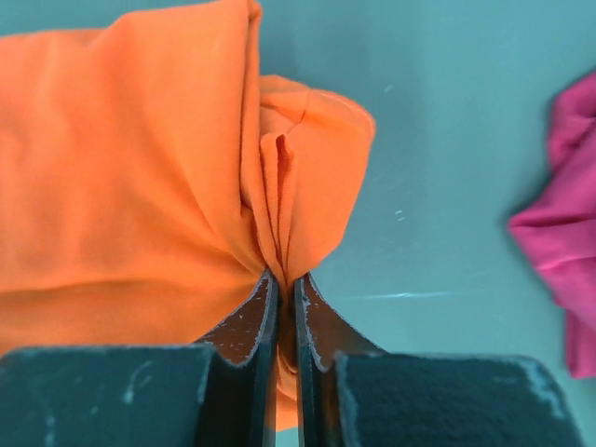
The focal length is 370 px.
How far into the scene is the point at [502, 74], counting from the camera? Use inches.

Somewhere near 9.5 in.

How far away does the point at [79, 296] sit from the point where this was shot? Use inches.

I'd say 6.3 in.

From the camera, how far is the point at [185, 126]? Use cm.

About 14.6 cm.

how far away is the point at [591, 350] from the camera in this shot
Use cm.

Its depth is about 25.3 cm.

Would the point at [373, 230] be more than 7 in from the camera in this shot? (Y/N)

Y.

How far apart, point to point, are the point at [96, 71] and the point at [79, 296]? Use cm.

I get 10.0 cm.

